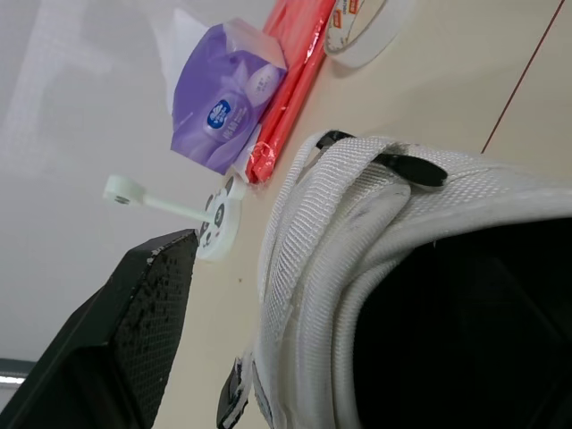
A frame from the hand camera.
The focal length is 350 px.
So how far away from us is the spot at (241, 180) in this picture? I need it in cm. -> Roughly 38.3 cm.
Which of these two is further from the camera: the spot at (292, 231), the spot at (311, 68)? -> The more distant is the spot at (311, 68).
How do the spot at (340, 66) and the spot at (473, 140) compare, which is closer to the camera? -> Going with the spot at (473, 140).
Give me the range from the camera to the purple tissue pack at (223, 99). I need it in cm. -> Somewhere near 30.3 cm.
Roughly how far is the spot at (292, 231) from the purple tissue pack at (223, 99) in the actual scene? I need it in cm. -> I get 25.5 cm.
